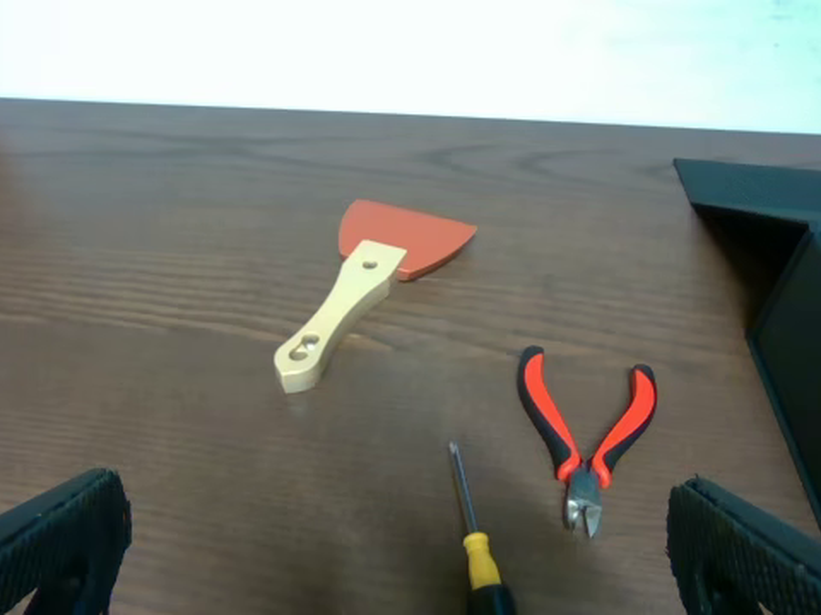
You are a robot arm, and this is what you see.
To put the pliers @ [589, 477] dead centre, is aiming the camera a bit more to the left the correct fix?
no
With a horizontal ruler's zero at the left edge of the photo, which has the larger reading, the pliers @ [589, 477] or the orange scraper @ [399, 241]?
the pliers
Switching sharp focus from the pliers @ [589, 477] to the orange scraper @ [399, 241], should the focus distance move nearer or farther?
farther
